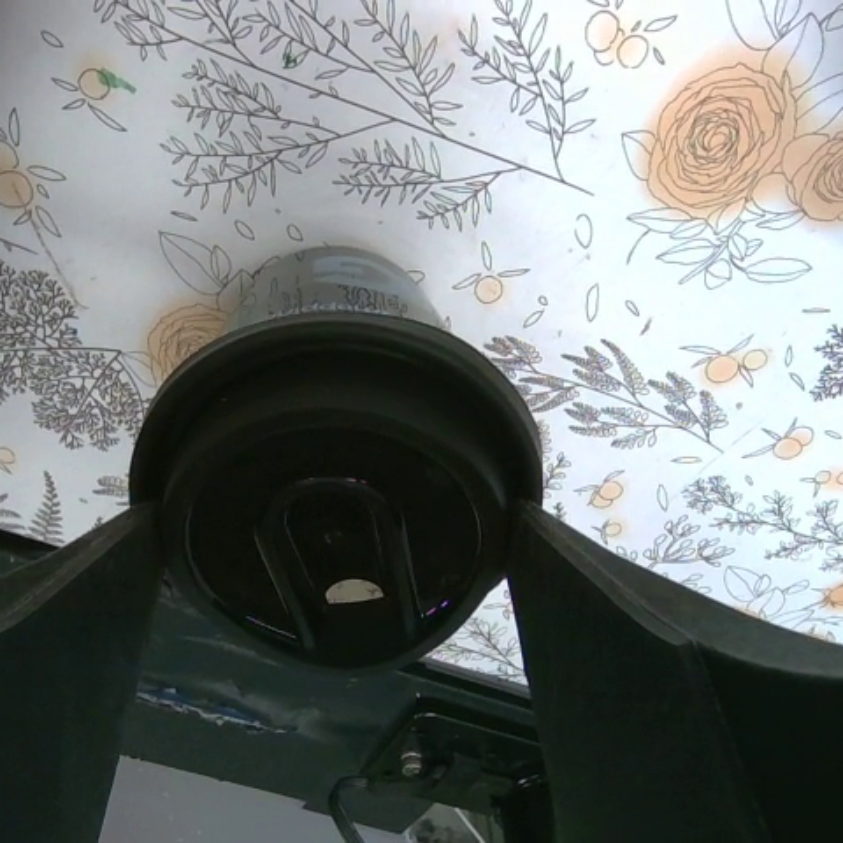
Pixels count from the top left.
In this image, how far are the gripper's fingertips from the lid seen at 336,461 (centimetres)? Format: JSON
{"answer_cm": 1.9}
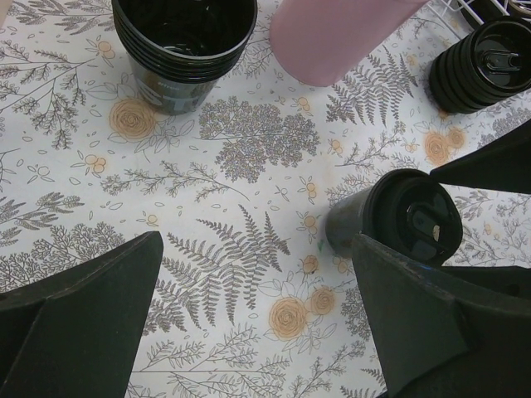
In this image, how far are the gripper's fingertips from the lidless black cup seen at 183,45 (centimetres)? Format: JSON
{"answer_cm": 22.1}
